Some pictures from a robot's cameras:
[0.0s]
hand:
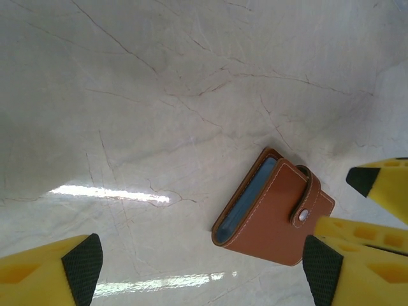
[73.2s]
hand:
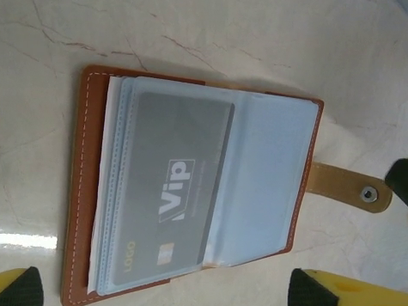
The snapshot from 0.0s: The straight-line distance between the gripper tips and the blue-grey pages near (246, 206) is 79 mm.
